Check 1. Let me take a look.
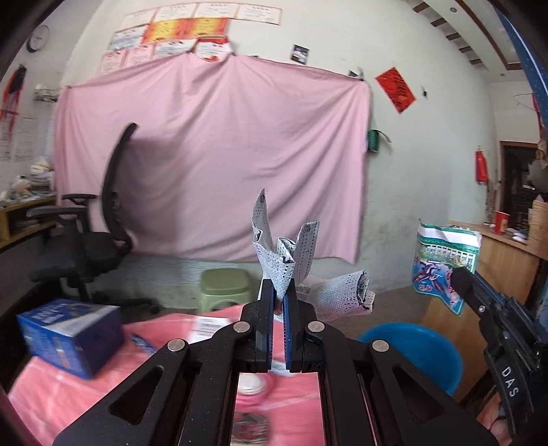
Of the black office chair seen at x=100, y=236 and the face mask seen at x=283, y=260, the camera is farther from the black office chair.
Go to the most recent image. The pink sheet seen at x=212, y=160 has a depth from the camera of 36.4 in.
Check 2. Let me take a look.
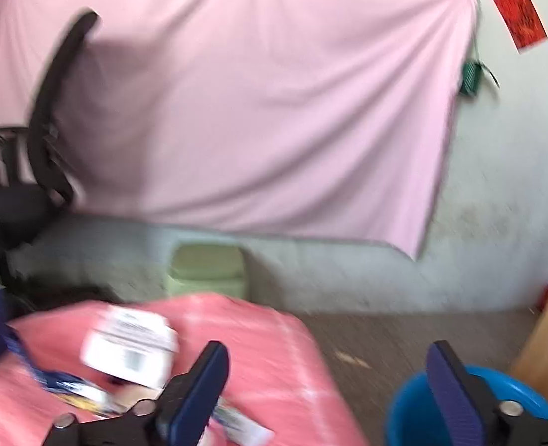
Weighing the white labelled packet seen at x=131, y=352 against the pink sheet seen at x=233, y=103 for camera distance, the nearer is the white labelled packet.
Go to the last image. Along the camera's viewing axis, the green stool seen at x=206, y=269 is 32.8 in out.
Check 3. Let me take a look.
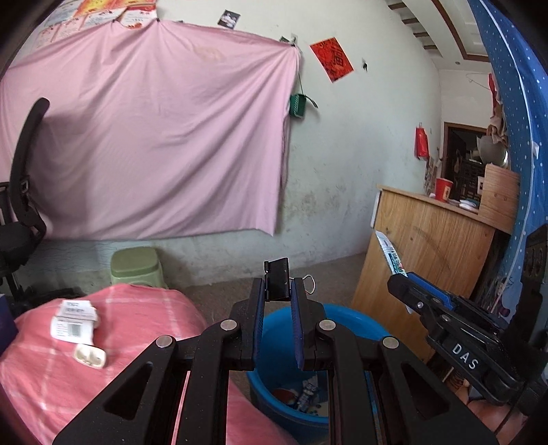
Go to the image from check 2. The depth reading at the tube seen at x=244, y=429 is 7.2 in.
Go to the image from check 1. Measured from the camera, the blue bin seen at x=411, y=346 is 15.0 in away.
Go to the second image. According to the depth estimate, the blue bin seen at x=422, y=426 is 12.4 in from the camera.
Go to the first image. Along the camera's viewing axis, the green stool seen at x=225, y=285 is 35.0 in out.
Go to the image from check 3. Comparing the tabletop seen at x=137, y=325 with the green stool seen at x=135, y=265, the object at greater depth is the green stool.
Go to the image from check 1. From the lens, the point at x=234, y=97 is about 34.3 in away.
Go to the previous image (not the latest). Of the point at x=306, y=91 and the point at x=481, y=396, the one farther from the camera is the point at x=306, y=91.
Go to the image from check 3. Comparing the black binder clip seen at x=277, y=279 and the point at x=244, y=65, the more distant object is the point at x=244, y=65.
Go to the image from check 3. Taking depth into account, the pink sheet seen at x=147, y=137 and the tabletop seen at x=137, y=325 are 32.0 in apart.
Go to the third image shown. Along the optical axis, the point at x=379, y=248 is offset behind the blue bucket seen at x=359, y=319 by 9.4 in.
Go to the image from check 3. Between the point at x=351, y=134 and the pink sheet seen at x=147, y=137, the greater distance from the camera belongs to the point at x=351, y=134.
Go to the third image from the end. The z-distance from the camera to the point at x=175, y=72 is 29.6 in.
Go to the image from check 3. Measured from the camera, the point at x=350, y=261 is 64.6 in away.
